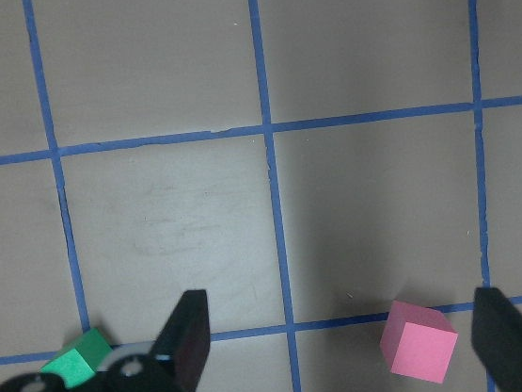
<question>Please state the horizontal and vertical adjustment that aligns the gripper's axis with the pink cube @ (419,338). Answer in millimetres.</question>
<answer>The sideways and vertical offset from the gripper's axis to the pink cube @ (419,338) is 101 millimetres to the right and 182 millimetres down.</answer>
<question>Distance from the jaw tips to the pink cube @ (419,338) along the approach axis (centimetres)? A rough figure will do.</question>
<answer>Around 28 centimetres forward.</answer>
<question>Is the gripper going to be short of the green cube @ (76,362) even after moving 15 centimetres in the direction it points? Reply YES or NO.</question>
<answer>YES</answer>
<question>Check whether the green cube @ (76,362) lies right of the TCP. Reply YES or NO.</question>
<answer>NO</answer>
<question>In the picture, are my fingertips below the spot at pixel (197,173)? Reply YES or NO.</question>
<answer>YES.</answer>
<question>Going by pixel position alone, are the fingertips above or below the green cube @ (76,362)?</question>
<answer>In the image, the fingertips are above the green cube @ (76,362).</answer>
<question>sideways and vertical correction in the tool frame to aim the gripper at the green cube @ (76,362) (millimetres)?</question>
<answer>It's 268 millimetres to the left and 207 millimetres down.</answer>
